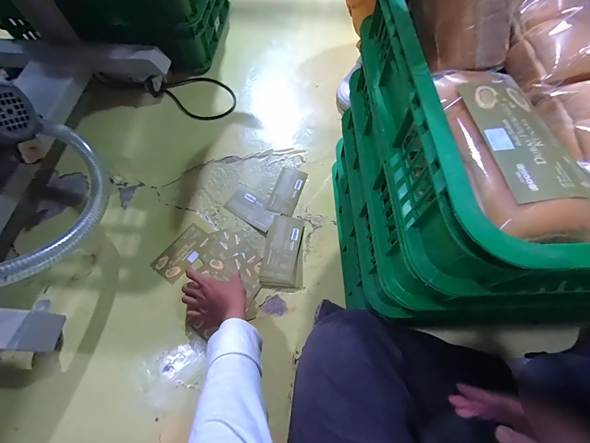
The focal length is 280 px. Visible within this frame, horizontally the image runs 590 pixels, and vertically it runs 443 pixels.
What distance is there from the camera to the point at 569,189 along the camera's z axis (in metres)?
0.203

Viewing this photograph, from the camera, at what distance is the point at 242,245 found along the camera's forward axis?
62.3 centimetres

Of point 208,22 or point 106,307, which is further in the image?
point 208,22

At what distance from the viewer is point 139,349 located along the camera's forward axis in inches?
20.46

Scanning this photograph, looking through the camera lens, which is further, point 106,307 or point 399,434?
point 106,307

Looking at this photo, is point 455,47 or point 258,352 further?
point 258,352

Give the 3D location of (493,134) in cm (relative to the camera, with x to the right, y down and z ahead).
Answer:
(16.5, -7.2, 22.9)

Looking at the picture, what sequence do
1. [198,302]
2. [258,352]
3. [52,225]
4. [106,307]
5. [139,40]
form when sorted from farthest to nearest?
[139,40] → [52,225] → [106,307] → [198,302] → [258,352]

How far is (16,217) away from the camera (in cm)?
62.4

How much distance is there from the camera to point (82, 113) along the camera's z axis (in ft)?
2.566

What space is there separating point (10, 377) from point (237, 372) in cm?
46.8

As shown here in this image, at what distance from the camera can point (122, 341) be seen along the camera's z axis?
0.533m

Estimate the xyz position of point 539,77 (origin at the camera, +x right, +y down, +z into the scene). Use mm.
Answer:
(270, -159, 305)

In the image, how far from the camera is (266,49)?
0.903 meters

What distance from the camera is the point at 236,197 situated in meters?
0.682

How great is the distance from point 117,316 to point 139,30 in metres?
0.747

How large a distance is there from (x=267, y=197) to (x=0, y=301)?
0.600 meters

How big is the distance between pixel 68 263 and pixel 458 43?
31.43 inches

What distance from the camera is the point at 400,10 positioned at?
0.269m

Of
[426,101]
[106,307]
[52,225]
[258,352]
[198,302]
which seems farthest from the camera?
[52,225]

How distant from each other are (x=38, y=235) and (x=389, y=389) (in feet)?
2.627

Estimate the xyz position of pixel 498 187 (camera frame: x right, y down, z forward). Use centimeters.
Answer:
(16.1, -2.7, 21.8)

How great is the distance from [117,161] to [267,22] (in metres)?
0.707
